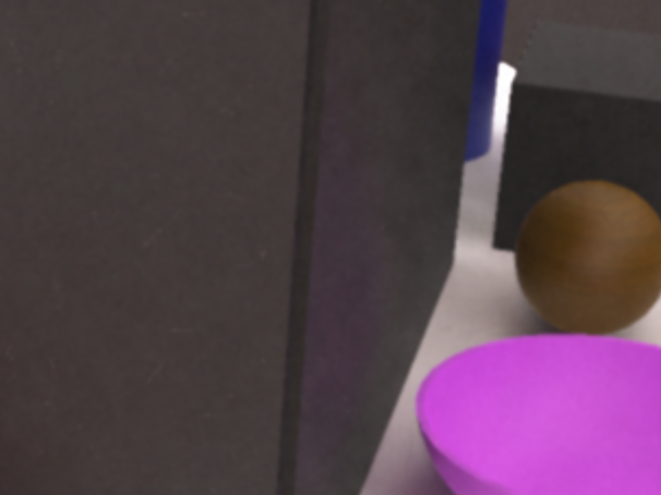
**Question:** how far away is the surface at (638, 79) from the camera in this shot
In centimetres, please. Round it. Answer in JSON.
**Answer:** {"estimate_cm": 86}

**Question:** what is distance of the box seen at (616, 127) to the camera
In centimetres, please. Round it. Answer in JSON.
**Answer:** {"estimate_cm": 84}

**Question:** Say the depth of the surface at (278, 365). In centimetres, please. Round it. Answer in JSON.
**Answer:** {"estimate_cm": 49}

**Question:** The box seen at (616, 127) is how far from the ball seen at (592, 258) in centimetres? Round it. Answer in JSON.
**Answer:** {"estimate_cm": 11}

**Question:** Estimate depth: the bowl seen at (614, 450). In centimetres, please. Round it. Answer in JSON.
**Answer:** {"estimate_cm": 68}

